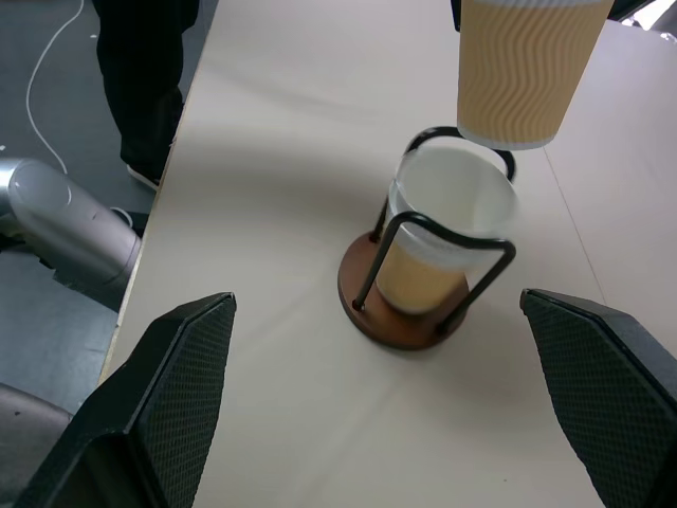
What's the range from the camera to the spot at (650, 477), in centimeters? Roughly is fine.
6 centimeters

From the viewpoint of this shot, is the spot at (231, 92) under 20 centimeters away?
no

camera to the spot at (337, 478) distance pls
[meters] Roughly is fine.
0.25 meters

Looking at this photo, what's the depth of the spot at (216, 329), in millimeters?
89 millimeters

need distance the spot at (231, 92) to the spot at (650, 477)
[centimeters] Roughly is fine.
44 centimeters

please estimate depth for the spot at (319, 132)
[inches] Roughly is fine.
16 inches

